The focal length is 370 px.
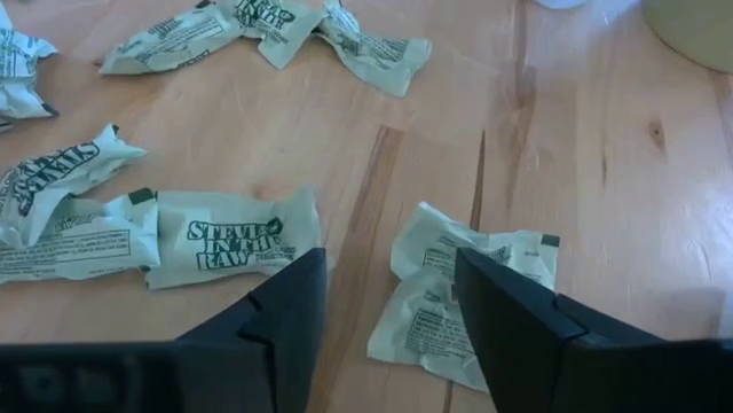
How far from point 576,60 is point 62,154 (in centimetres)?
22.8

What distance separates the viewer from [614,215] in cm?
15.0

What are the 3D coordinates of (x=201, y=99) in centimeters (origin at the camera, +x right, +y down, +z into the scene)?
(-6.5, -4.2, 14.9)

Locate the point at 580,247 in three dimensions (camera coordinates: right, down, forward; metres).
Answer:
(0.082, 0.016, 0.141)

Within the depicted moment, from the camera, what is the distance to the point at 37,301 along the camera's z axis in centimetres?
10.8

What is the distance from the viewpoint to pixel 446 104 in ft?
0.54

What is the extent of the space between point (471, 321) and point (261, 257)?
2.56 inches

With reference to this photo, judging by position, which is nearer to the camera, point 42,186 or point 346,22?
point 42,186

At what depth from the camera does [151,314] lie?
0.364 feet

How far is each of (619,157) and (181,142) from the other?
18.4 cm

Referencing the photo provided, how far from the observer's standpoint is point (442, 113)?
163 mm

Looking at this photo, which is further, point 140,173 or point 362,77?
point 362,77

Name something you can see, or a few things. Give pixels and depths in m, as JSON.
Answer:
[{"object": "packet", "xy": [430, 326], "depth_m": 0.112}]

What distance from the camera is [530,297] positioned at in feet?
0.25

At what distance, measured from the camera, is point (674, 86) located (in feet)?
0.64

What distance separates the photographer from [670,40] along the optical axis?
206 millimetres

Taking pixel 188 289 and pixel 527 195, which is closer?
pixel 188 289

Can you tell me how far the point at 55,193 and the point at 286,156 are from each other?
0.07m
